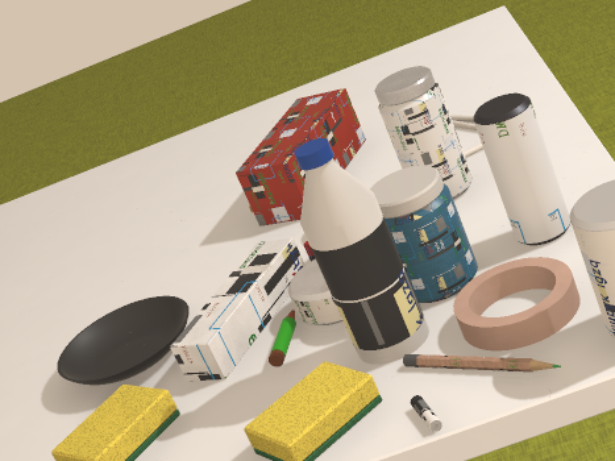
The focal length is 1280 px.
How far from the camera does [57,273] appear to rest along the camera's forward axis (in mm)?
1578

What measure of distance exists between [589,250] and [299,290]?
13.02 inches

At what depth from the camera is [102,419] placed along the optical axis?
1.141m

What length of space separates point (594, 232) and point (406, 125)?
0.382 metres

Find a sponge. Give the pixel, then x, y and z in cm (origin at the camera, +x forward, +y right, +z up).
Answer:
[116,433], at (110.8, -16.6, -17.7)

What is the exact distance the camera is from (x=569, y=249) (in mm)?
1147

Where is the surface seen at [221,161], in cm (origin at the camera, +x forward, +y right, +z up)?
(170.4, -11.4, 9.2)

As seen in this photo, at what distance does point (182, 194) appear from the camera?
5.420ft

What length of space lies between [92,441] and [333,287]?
9.94 inches

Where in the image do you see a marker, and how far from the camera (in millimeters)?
[282,340], 1176 millimeters

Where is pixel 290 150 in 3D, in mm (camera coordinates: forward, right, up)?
(1427, -19, 89)

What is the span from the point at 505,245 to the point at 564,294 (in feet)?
0.552

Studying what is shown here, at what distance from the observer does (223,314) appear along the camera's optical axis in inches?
47.43

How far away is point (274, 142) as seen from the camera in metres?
1.469

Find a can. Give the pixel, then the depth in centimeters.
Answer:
(522, 169), 113.8 centimeters

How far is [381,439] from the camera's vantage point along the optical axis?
3.282 feet

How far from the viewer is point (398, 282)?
1.077 meters

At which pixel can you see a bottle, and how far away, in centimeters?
(358, 258), 105.3 centimeters
